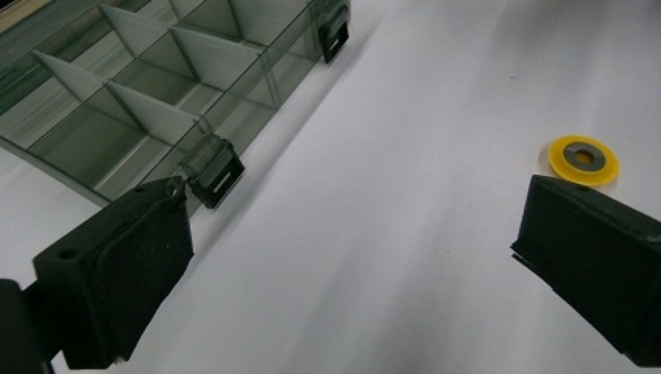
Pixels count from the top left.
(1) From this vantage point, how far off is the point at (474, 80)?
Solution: around 0.202 m
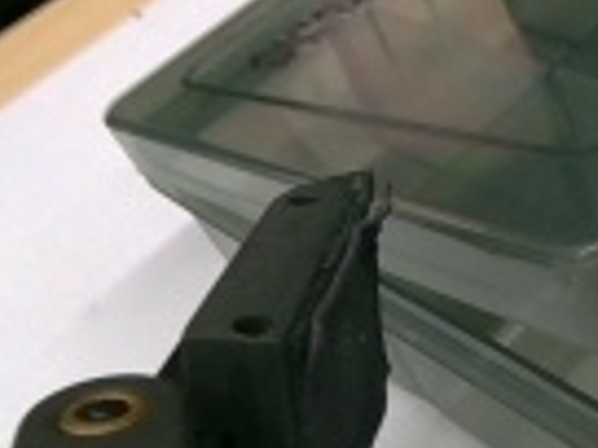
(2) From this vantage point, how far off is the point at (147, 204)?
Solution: around 0.250 m
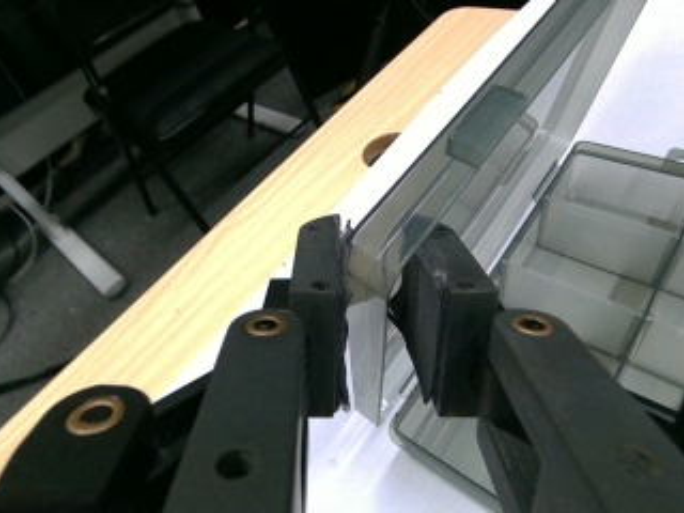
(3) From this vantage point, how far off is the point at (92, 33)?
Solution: around 0.814 m
